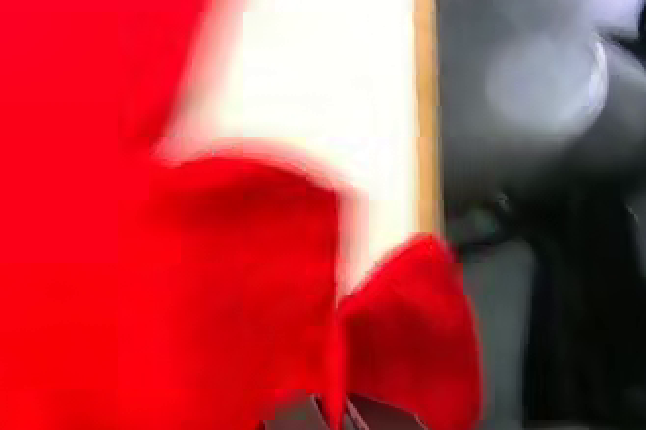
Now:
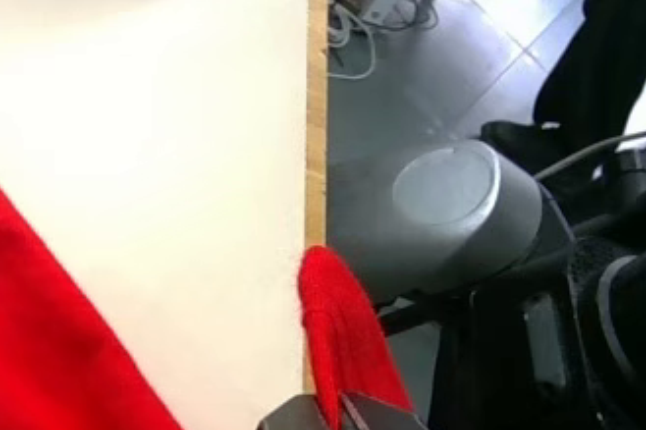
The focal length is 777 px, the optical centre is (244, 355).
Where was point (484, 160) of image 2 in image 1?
[593, 39]
